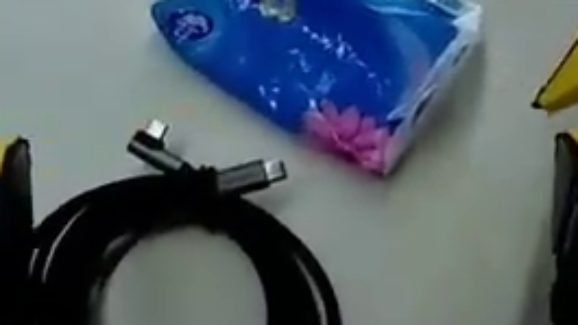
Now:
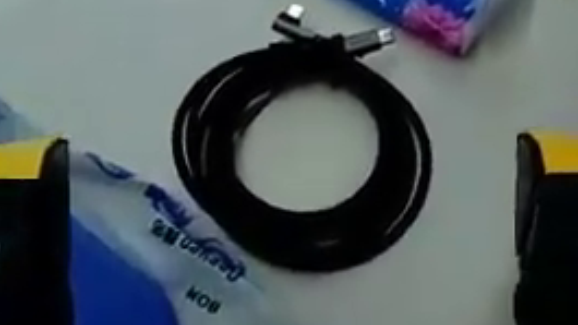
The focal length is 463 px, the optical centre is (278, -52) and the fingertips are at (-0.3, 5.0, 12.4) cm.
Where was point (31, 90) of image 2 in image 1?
out of view
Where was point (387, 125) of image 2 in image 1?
[276, 291]
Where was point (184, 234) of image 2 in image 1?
out of view
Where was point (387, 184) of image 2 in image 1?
out of view
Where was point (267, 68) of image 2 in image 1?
[123, 205]
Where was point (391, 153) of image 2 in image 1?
out of view
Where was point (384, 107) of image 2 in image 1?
[274, 265]
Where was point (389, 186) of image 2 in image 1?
out of view
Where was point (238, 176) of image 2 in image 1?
out of view
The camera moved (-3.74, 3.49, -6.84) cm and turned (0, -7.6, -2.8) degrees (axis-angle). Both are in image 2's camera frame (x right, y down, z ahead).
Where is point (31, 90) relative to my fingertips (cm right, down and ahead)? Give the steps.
In image 1: out of view, so can't triangulate
Estimated depth ≈ 22.5 cm
Right of the camera ≈ -13.9 cm
Down from the camera ≈ 8.0 cm
From the fingertips = (right, down, depth) - fingertips = (-13.9, 8.0, 22.5) - (-0.3, 5.0, 12.4) = (-13.6, 3.0, 10.1) cm
Between the fingers? no
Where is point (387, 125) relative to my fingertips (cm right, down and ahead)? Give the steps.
In image 1: (276, 291)
Lens distortion: too large to triangulate
Estimated depth ≈ 19.1 cm
Right of the camera ≈ 4.8 cm
Down from the camera ≈ 7.9 cm
From the fingertips = (right, down, depth) - fingertips = (4.8, 7.9, 19.1) - (-0.3, 5.0, 12.4) = (5.1, 2.9, 6.7) cm
Between the fingers? no
